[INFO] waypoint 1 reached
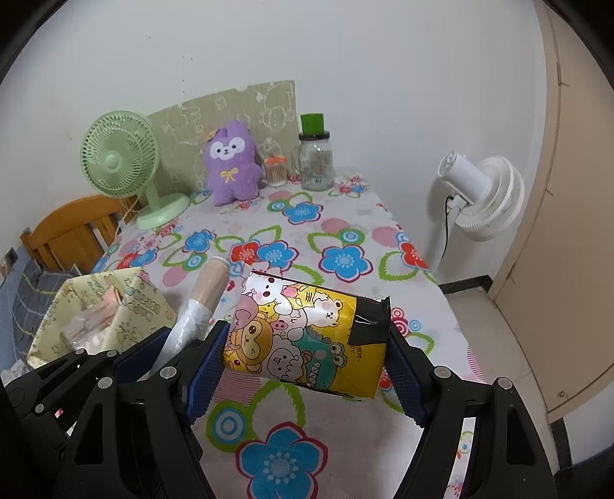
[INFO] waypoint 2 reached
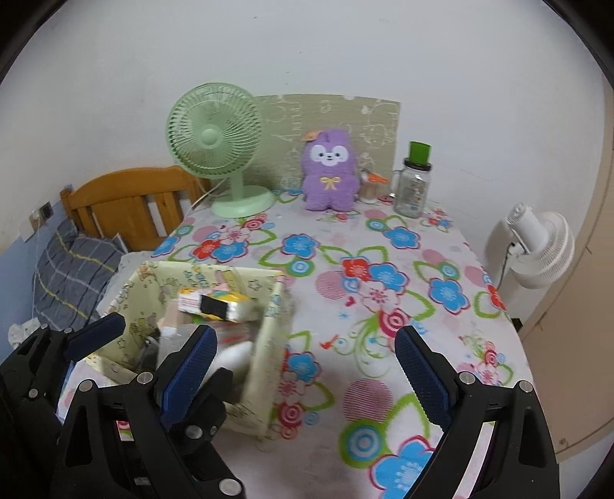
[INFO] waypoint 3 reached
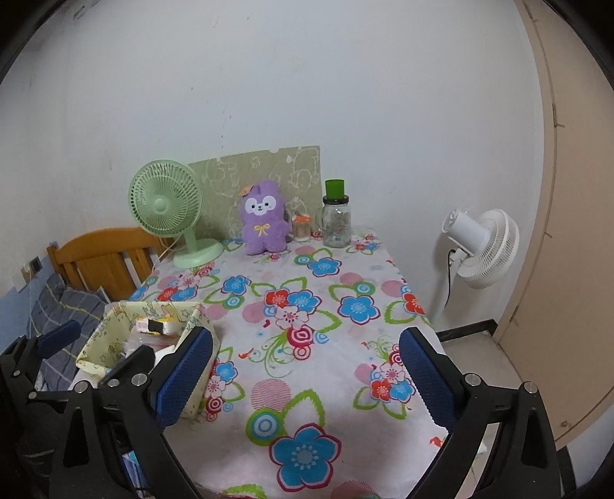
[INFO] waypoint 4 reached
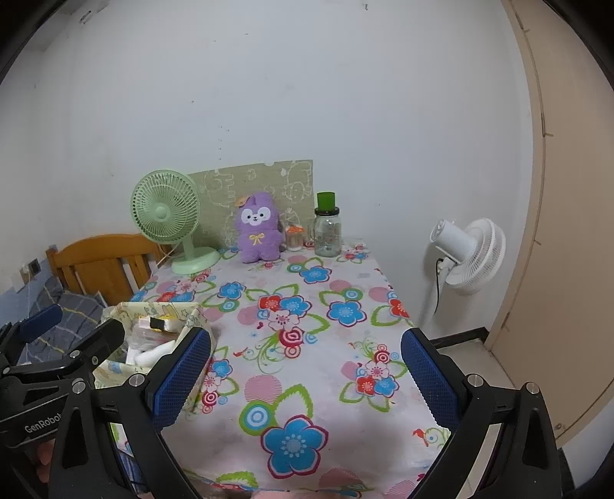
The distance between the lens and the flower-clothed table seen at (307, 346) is 0.394m.
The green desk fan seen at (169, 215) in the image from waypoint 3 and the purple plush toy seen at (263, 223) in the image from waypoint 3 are 0.260m apart.
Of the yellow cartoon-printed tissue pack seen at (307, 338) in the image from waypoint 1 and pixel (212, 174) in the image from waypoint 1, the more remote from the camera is pixel (212, 174) in the image from waypoint 1.
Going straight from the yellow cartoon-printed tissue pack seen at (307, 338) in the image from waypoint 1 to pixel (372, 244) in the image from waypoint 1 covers 0.313m.
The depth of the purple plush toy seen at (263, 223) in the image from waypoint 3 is 0.646m.
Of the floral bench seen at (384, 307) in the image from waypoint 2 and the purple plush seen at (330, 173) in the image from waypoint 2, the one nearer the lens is the floral bench.
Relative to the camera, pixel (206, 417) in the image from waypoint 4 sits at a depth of 0.264m.
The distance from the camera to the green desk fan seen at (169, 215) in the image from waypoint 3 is 0.521m.
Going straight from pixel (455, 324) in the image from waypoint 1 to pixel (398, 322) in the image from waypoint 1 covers 0.078m.
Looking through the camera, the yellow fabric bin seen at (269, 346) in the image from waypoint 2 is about 0.183m away.
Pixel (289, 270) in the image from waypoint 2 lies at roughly 0.398m from the camera.
